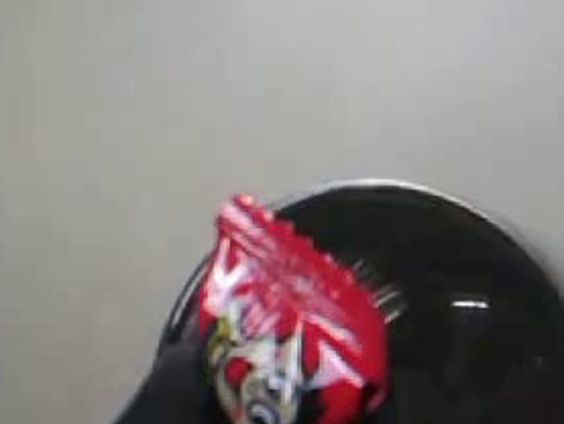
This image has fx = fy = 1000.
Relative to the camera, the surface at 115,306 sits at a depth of 25 cm.
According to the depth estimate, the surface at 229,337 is 10 cm from the camera.
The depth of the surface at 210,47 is 26 cm.
